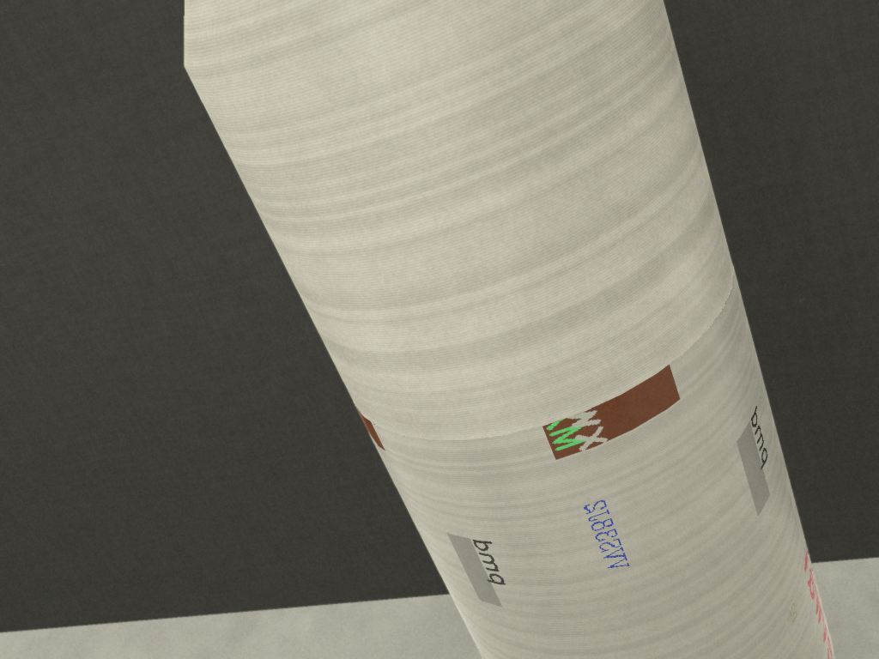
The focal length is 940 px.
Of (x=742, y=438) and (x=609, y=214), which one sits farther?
(x=742, y=438)

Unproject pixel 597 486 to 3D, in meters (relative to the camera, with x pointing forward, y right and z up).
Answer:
(0.177, 0.030, -0.030)

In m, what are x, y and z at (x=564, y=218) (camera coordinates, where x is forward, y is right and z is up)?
(0.154, 0.021, 0.018)

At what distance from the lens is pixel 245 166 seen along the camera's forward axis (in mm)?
168

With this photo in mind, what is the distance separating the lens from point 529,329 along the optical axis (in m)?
0.16

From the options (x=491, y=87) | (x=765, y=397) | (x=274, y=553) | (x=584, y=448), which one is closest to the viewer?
(x=491, y=87)

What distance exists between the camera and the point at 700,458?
0.18 meters

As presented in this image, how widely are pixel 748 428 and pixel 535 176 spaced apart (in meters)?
0.08

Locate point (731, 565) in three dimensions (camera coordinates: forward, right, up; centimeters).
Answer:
(19.4, 6.1, -4.9)

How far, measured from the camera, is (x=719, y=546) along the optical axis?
0.19 meters

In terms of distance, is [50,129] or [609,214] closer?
[609,214]

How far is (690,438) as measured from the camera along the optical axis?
0.18 metres

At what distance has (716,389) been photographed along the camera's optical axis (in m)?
0.18

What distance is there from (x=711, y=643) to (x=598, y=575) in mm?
33

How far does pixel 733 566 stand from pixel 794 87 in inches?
9.55

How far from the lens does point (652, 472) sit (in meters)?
0.18

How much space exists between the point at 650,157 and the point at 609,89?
0.050 ft

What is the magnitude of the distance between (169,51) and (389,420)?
306 mm

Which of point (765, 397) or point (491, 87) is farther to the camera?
point (765, 397)

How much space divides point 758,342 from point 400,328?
312mm

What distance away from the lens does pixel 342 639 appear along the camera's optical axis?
373 mm

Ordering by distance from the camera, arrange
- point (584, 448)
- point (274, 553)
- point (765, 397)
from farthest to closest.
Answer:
point (274, 553) → point (765, 397) → point (584, 448)

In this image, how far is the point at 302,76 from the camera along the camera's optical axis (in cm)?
14.4
